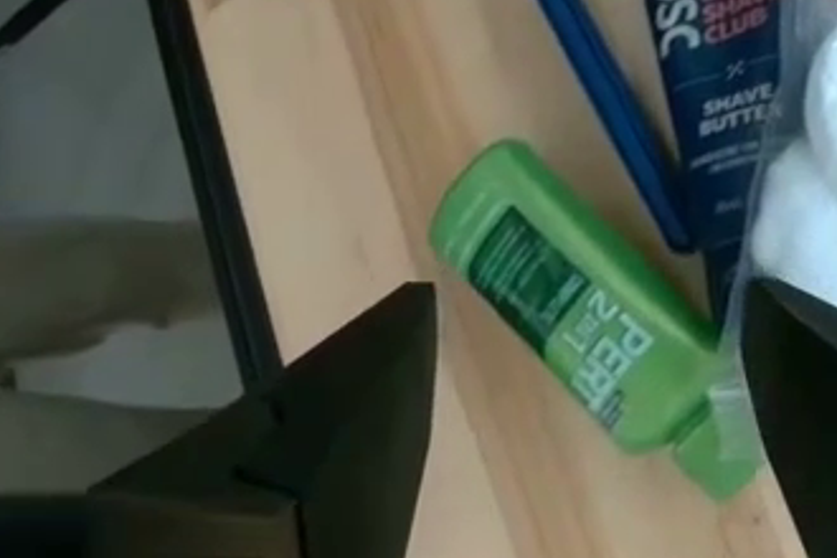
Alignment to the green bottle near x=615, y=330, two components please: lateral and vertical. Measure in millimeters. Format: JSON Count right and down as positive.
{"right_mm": 9, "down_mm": 42}

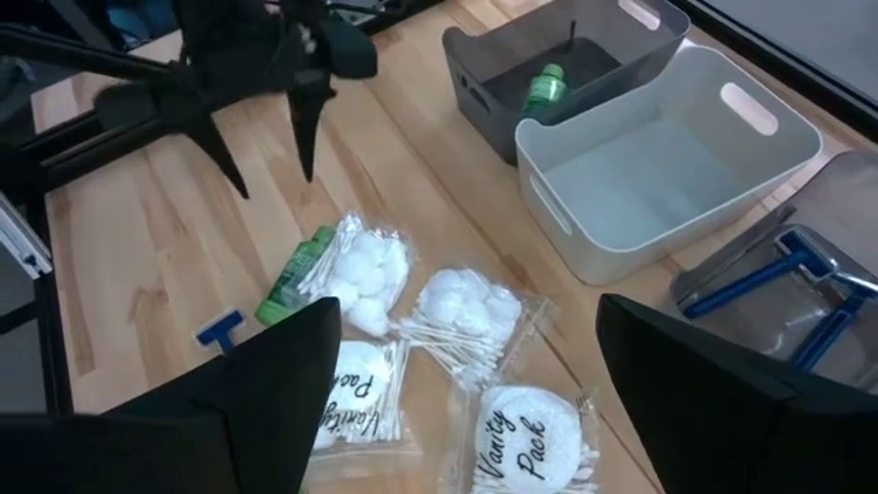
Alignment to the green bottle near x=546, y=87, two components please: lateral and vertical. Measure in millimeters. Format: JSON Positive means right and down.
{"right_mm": 96, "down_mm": -47}

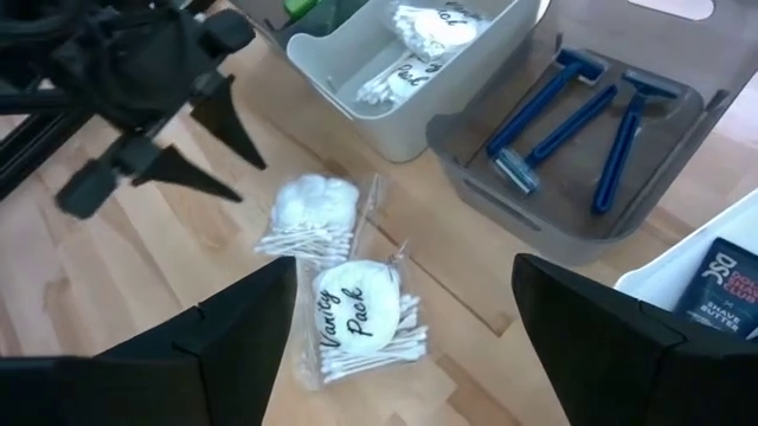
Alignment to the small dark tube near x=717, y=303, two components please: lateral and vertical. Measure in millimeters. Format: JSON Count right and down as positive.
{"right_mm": 188, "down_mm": 73}

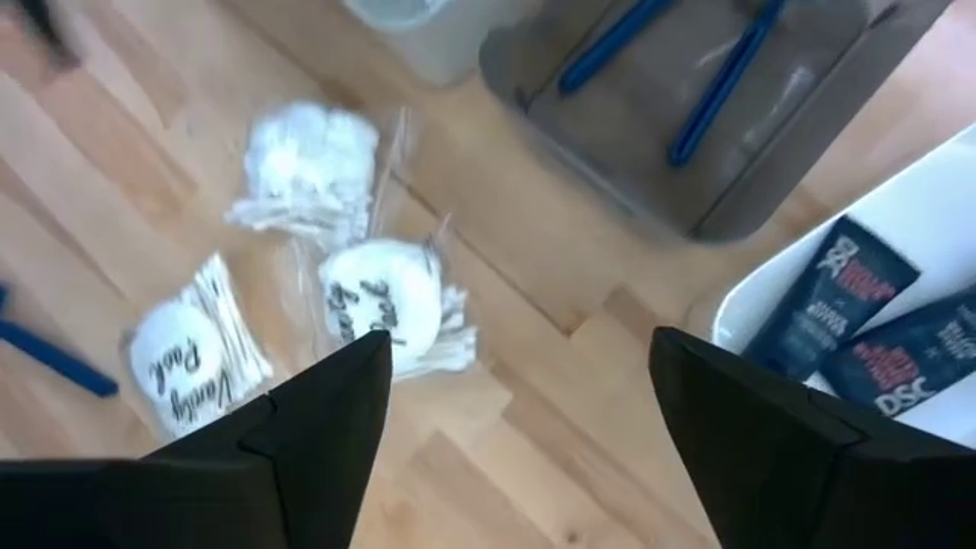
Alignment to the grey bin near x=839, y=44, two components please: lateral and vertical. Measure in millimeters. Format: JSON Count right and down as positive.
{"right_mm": 180, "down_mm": -77}

